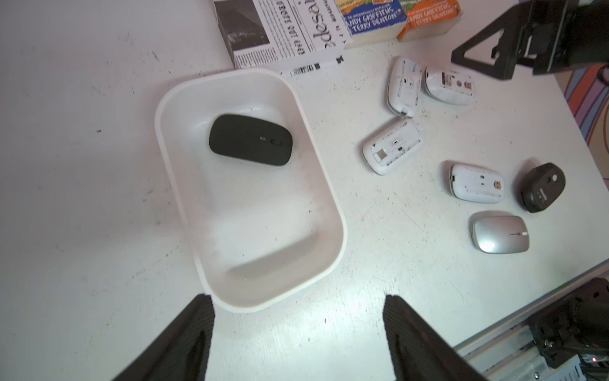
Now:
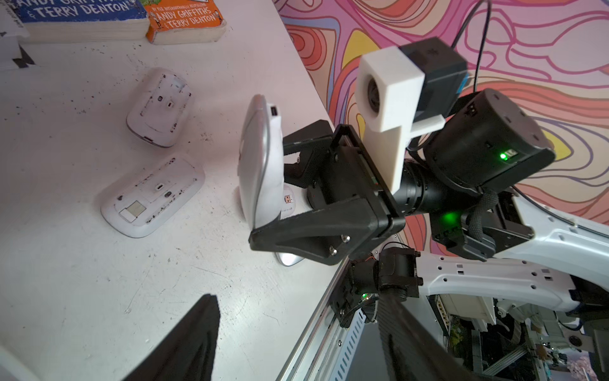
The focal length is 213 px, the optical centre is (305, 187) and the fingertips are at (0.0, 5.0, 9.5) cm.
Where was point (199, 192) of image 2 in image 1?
[416, 155]
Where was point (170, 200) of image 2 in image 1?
[401, 153]
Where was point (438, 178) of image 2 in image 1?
out of view
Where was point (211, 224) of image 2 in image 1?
[419, 184]
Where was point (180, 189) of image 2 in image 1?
[408, 146]
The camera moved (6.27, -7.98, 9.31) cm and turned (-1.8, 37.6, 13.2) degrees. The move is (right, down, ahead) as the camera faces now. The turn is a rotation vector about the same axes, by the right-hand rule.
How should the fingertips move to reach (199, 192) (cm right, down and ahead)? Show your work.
Same point in image 1: (416, 155)
Lens distortion: small
With the camera's turn undone = (416, 155) rotated by (1.8, -37.6, -13.2) degrees = (258, 144)
Disparity in x = 258 - 199 = 59 px
Pixels from centre = 258 - 305 = -47 px
Depth = (focal length · move right - pixels from centre · move ahead) / disparity = (213 · 6.27 - (-47) · 9.31) / 59 = (1335.51 - (-437.57)) / 59 = 1773.08 / 59 = 30.1 cm
Right of the camera = (x - centre x) · depth / focal length = (199 - 305) · 30.1 / 213 = -15.0 cm
Down from the camera = (y - centre y) · depth / focal length = (192 - 187) · 30.1 / 213 = 0.7 cm
Offset = (right, down, depth) - fingertips = (-15.0, 0.7, 30.1) - (0.0, 5.0, 9.5) = (-15.0, -4.3, 20.6) cm
Between the fingers? no
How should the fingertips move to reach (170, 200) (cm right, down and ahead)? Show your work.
Same point in image 1: (401, 153)
Lens distortion: small
With the camera's turn undone = (401, 153) rotated by (1.8, -37.6, -13.2) degrees = (245, 144)
Disparity in x = 245 - 170 = 75 px
Pixels from centre = 245 - 305 = -60 px
Depth = (focal length · move right - pixels from centre · move ahead) / disparity = (213 · 6.27 - (-60) · 9.31) / 75 = (1335.51 - (-558.6)) / 75 = 1894.11 / 75 = 25.3 cm
Right of the camera = (x - centre x) · depth / focal length = (170 - 305) · 25.3 / 213 = -16.0 cm
Down from the camera = (y - centre y) · depth / focal length = (200 - 187) · 25.3 / 213 = 1.5 cm
Offset = (right, down, depth) - fingertips = (-16.0, 1.5, 25.3) - (0.0, 5.0, 9.5) = (-16.0, -3.5, 15.8) cm
Between the fingers? no
